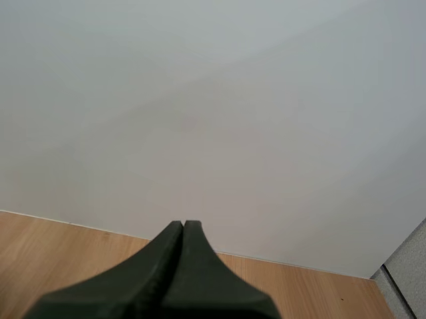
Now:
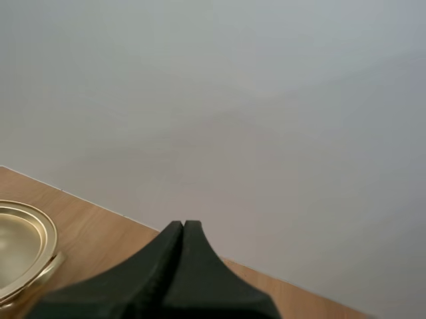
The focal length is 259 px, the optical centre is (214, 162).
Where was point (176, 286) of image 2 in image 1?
on the gripper
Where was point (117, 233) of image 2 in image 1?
[64, 244]
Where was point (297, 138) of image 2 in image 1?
[228, 120]
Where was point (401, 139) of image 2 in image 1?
[332, 108]
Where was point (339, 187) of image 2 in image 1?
[280, 163]
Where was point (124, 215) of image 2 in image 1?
[70, 222]
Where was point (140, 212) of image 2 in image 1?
[85, 217]
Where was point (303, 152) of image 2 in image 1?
[237, 134]
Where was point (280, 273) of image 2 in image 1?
[239, 249]
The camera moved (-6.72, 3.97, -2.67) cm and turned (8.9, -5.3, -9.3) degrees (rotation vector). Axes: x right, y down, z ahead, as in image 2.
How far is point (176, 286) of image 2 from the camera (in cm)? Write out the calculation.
Match in image 1: it moves with the camera, so can't triangulate
Depth by eye ≈ 6.1 cm
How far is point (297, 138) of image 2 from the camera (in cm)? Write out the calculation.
Match in image 1: (228, 120)
Lens distortion: small
Corrected for the turn = (228, 120) rotated by (-8.9, 5.3, 9.3) degrees = (255, 165)
Disparity in x = 255 - 297 = -42 px
Pixels from centre = 255 - 214 = 41 px
Depth = (focal length · move right - pixels from centre · move ahead) / disparity = (259 · (-6.72) - 41 · (-2.67)) / (-42) = (-1740.48 - (-109.47)) / (-42) = -1631.01 / (-42) = 38.8 cm
